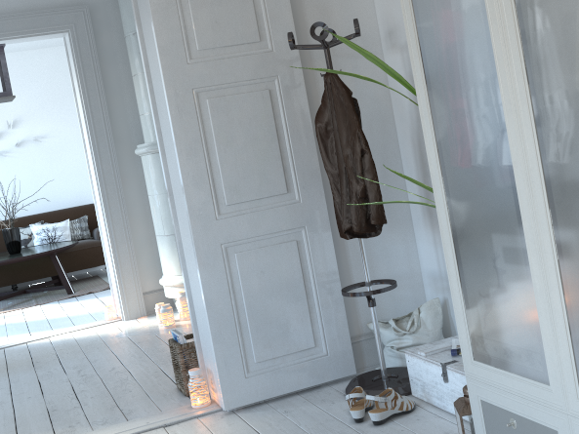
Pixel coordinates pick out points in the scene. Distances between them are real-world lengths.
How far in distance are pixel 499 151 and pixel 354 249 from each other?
100cm

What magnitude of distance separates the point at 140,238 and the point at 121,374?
2.00m

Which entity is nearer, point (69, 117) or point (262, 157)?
point (262, 157)

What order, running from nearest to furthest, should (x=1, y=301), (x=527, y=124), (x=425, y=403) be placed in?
(x=527, y=124) < (x=425, y=403) < (x=1, y=301)

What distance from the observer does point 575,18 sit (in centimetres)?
406

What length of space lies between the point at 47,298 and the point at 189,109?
562cm

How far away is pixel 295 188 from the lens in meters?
4.07

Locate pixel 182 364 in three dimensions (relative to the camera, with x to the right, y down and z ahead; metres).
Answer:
(-0.54, 0.74, 4.39)

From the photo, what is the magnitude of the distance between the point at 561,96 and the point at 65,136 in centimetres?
765

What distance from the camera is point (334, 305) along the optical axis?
4.15 meters

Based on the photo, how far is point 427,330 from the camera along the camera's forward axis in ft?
13.5

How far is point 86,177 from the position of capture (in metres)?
10.7

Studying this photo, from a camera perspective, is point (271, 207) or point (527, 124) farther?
point (271, 207)

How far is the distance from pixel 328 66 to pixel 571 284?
1567 mm

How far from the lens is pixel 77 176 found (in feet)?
34.9

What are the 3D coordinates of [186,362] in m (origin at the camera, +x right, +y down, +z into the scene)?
(-0.53, 0.75, 4.49)

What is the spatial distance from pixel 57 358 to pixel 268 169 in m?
2.67

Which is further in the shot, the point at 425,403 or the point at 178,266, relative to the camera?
the point at 178,266

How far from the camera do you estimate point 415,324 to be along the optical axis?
162 inches

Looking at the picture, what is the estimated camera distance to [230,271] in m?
3.98

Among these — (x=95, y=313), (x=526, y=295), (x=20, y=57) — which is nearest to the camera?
(x=526, y=295)

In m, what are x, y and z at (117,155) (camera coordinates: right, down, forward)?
(-1.37, -0.49, 6.87)

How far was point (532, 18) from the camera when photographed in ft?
14.1
